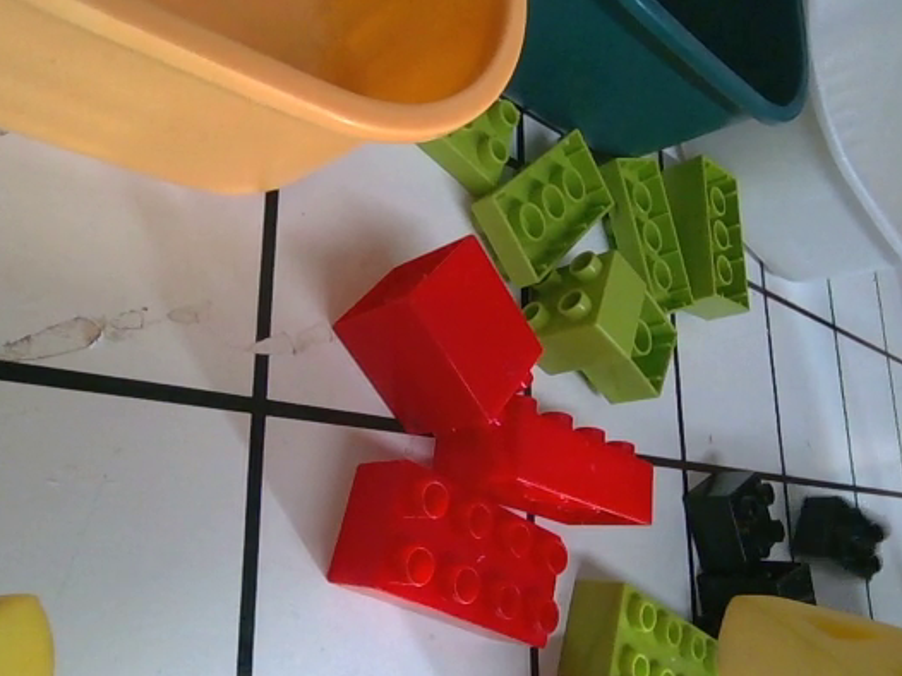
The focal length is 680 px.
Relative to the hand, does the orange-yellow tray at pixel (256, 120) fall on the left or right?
left

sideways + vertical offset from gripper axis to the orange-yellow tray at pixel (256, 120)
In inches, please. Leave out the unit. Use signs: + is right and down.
-0.9, -2.4

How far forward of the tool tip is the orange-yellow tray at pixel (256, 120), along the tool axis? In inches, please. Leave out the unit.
2.2

